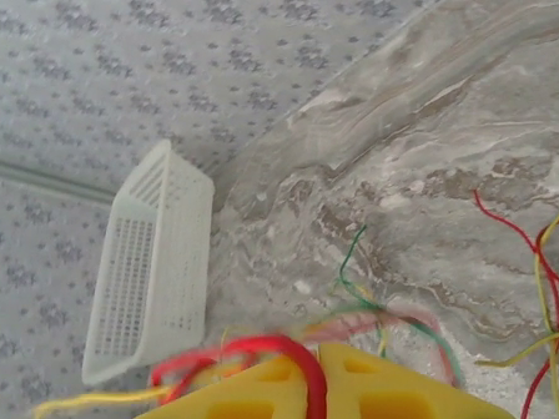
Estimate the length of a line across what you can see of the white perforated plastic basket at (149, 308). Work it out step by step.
Actual size ≈ 31.0 cm
Edges: (140, 365), (176, 155)
Size in the image = √((176 - 140)² + (365 - 155)²) = 213 px
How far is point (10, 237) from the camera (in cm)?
83.7
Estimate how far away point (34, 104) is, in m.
0.71
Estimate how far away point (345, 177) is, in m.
0.55
